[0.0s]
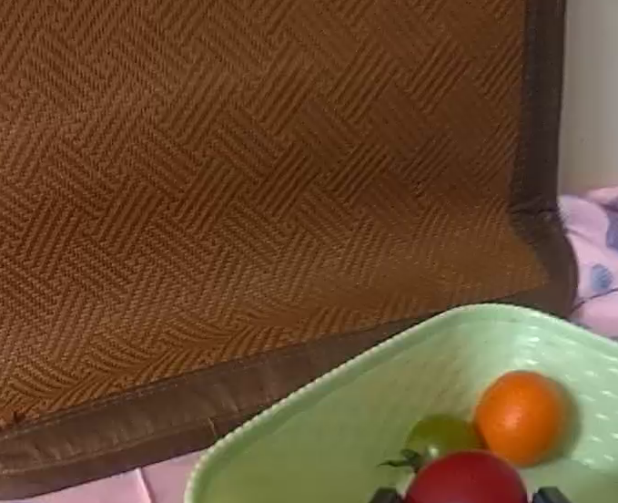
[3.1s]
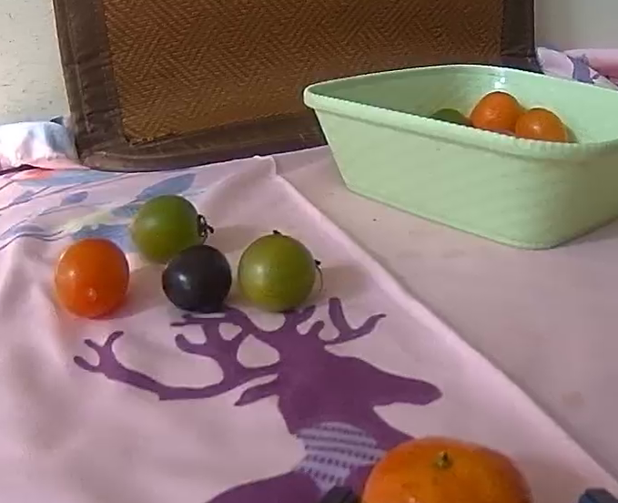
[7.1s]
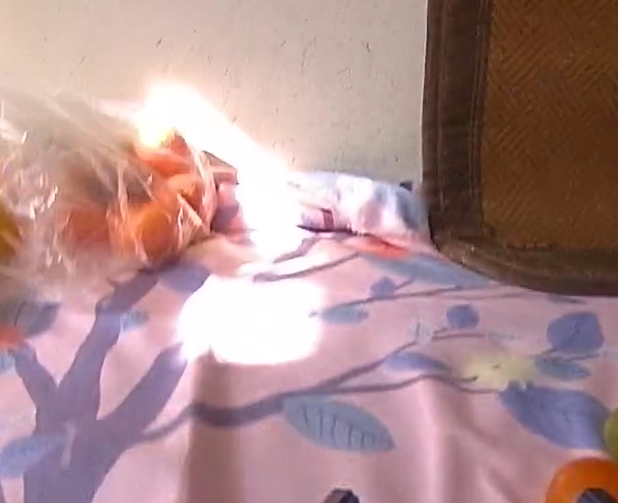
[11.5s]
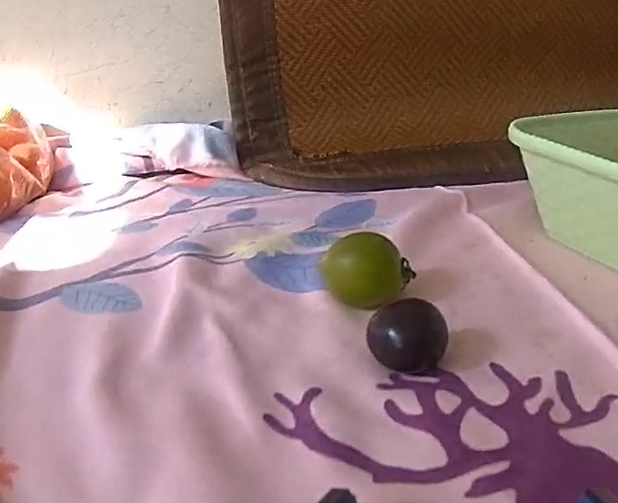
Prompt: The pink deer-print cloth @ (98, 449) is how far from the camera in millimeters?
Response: approx. 192 millimetres

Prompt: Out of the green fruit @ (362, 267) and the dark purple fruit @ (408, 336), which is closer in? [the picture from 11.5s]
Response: the dark purple fruit

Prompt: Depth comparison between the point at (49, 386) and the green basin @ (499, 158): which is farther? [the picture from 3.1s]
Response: the green basin @ (499, 158)

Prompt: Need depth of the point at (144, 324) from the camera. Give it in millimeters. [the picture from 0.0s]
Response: approx. 328 millimetres

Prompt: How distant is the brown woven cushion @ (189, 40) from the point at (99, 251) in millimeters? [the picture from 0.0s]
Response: approx. 105 millimetres

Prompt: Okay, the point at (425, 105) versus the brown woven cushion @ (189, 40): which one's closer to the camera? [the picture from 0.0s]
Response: the brown woven cushion @ (189, 40)

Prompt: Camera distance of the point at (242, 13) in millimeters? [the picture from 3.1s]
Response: approx. 487 millimetres

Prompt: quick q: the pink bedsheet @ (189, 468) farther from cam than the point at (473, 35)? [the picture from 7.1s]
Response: no

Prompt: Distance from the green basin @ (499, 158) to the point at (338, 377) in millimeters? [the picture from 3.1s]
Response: approx. 116 millimetres

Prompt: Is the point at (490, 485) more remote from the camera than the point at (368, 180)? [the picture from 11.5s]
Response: no

